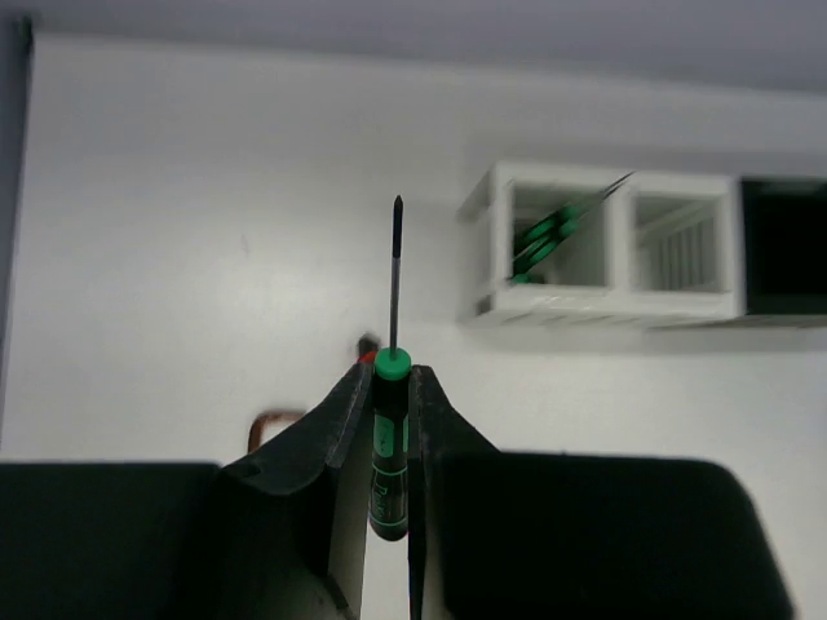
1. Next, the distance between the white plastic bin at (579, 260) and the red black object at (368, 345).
19 cm
